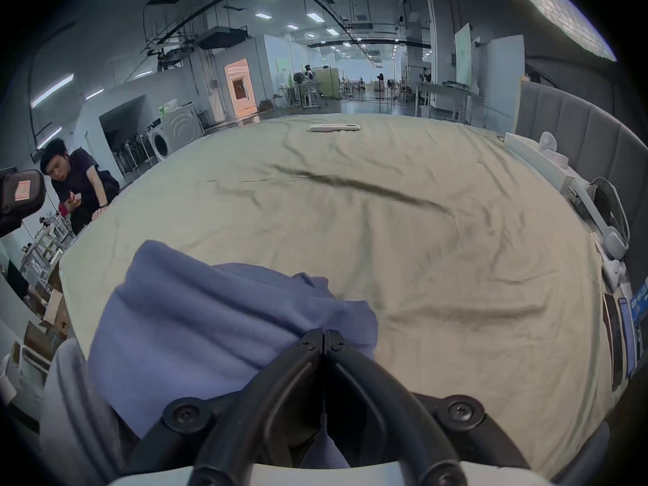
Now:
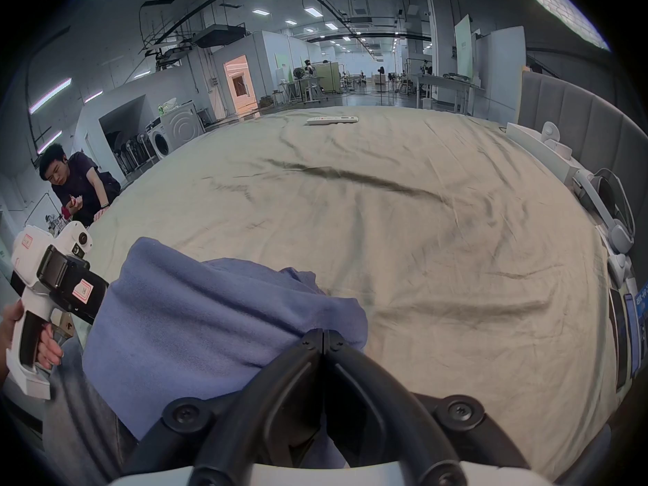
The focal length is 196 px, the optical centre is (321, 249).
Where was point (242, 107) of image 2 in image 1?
[241, 110]
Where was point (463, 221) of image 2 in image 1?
[464, 230]
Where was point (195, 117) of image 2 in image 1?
[195, 118]
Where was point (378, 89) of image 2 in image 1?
[377, 95]
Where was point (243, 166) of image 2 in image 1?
[247, 171]
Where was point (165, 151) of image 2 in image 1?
[164, 152]
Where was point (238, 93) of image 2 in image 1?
[238, 97]
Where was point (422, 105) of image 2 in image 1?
[420, 112]
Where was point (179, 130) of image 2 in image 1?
[179, 131]
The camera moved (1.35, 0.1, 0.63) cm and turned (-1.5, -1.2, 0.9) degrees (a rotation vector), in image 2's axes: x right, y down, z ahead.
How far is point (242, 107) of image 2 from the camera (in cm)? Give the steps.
Same point in image 1: (241, 110)
Lens distortion: too large to triangulate
Depth by eye ≈ 552.0 cm
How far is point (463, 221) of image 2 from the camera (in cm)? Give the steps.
Same point in image 1: (464, 230)
Lens distortion: too large to triangulate
Depth by eye ≈ 18.1 cm
